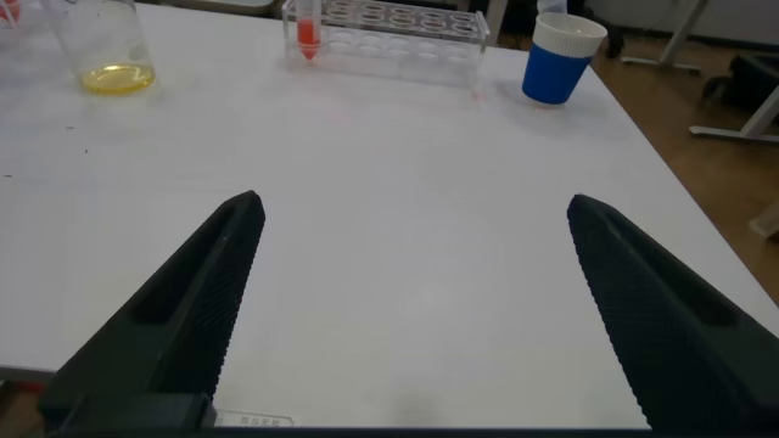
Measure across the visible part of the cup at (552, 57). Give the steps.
Actual span ≈ 6.4 cm
Endpoints: (530, 53), (585, 65)
Span in pixels = sqrt((585 - 530)^2 + (65 - 53)^2) = 56 px
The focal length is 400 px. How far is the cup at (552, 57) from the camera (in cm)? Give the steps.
Distance from the camera = focal length * actual span / span in pixels = 400 * 6.4 / 56 = 45.7 cm
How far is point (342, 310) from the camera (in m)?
0.257
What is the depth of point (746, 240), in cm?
147.2
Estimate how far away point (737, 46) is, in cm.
329.0
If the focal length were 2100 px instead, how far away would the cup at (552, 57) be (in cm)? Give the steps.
Distance from the camera = focal length * actual span / span in pixels = 2100 * 6.4 / 56 = 240.0 cm
